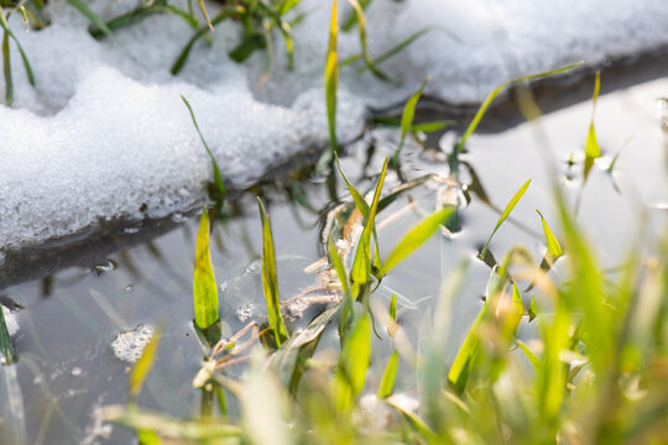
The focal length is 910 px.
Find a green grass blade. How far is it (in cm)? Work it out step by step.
Position in the image: (271, 279)
Endpoints: (259, 198), (278, 346)
Size in the image = sqrt((278 - 259)^2 + (346 - 198)^2) = 149 px
Physical size: about 5.4 cm
Depth = focal length * physical size / size in the image = 910 * 5.4 / 149 = 33.0 cm
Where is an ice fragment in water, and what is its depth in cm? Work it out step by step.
Position in the image: (132, 343)
Endpoints: (116, 356), (152, 326)
Size in the image = sqrt((152 - 116)^2 + (356 - 326)^2) = 47 px
Physical size: about 1.7 cm
Depth = focal length * physical size / size in the image = 910 * 1.7 / 47 = 32.9 cm
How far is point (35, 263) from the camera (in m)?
0.375
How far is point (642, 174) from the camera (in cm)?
42.9
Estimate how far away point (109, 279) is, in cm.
36.8
